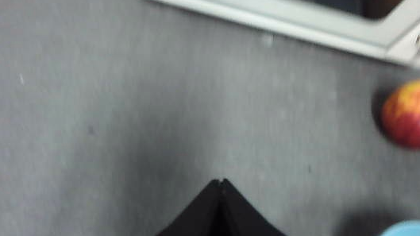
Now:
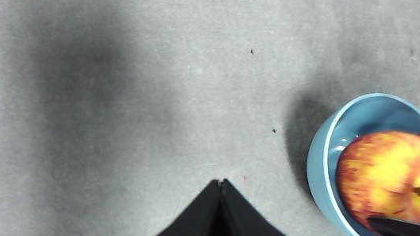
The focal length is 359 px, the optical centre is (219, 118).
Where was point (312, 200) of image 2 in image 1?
out of view
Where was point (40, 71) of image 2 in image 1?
[144, 156]
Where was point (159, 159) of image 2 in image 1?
out of view
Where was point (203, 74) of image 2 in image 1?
[266, 180]
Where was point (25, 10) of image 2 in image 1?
[144, 111]
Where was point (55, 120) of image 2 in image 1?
[146, 195]
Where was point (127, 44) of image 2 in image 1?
[210, 146]
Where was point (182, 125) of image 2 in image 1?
hidden
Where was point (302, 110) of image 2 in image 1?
[351, 229]
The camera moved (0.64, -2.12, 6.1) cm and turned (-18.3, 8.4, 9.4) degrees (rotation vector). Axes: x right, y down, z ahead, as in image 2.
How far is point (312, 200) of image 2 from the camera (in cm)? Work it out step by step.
Same point in image 1: out of view, so can't triangulate
Estimated depth ~ 30.8 cm
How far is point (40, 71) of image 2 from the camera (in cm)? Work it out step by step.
Same point in image 1: (144, 156)
Lens distortion: small
Corrected for the turn = (144, 156) rotated by (18.3, -8.4, -9.4) degrees = (83, 57)
Parallax in x = 83 - 40 = 43 px
Pixels from centre = 83 - 219 = -136 px
Depth = (focal length * move right - pixels from centre * move ahead) / parallax = (359 * 0.64 - (-136) * 6.1) / 43 = (229.76 - (-829.6)) / 43 = 1059.36 / 43 = 24.6 cm
